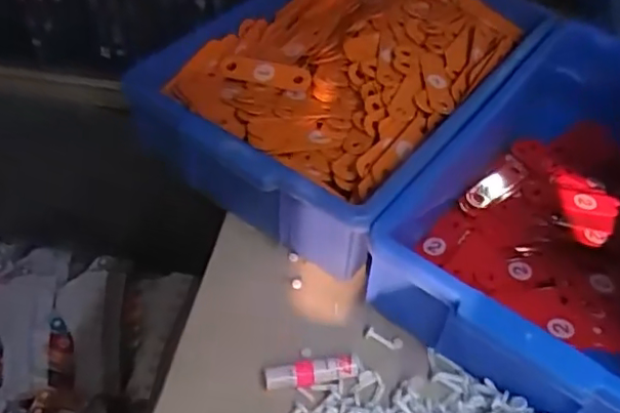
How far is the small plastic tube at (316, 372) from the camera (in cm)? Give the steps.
Edge pixels: (264, 384), (357, 363)
Physical size ≈ 6.8 cm
Size in the image = √((357 − 264)² + (384 − 363)²) = 95 px
Focal length ≈ 620 px
Distance = focal length × physical size / size in the image = 620 × 6.8 / 95 = 44.4 cm
